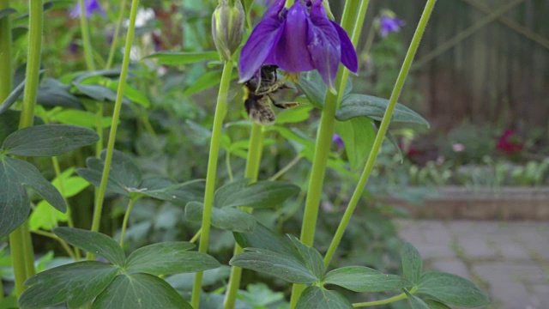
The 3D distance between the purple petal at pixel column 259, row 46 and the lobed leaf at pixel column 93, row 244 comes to 8.6 centimeters.
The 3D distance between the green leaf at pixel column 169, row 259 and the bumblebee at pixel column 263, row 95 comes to 6.6 centimeters.
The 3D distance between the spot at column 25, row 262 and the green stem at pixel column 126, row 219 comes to 4.2 centimeters.
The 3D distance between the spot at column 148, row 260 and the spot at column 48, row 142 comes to 5.1 centimeters.
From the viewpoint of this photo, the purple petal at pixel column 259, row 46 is 30.0 centimeters away.
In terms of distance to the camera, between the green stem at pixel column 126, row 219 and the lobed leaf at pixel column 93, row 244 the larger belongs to the green stem.
